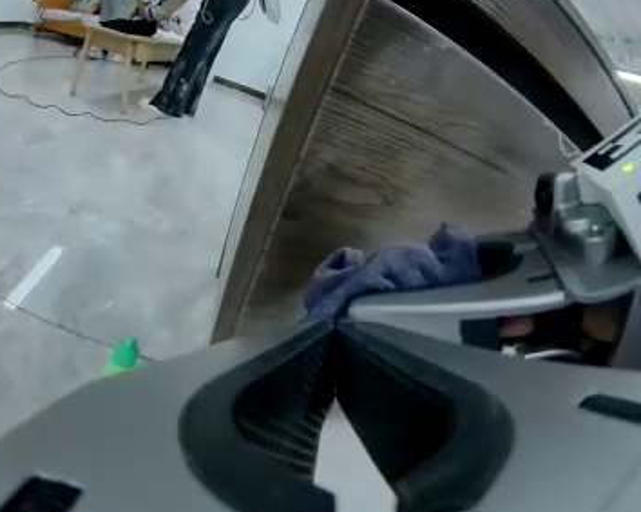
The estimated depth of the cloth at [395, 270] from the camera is 14.4 cm.
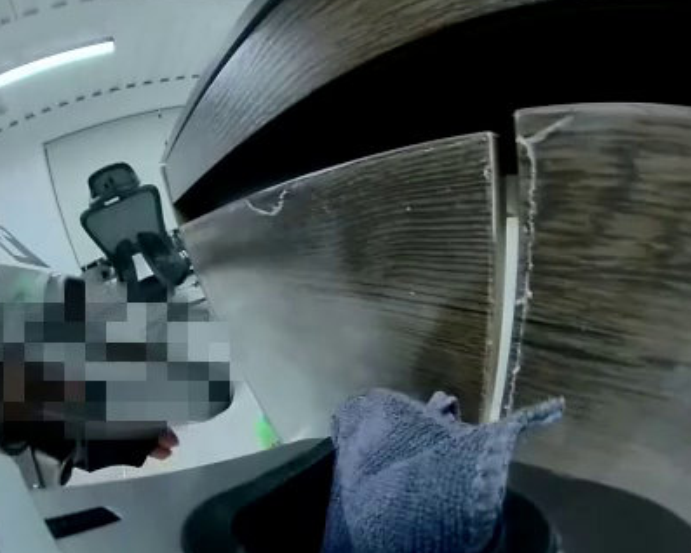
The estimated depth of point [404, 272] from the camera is 10.2 cm.
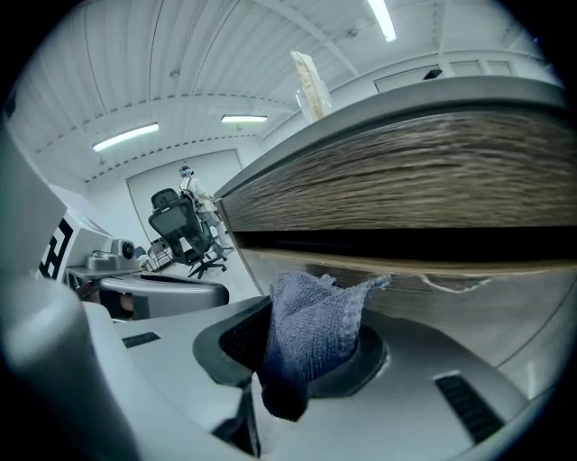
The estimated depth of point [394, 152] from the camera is 4.8 cm.
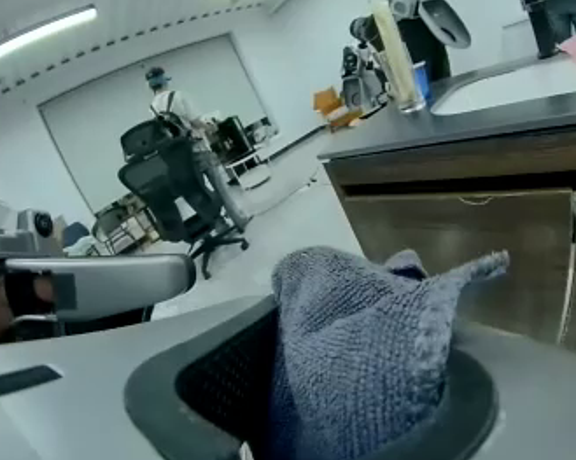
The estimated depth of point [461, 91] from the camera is 44.7 cm.
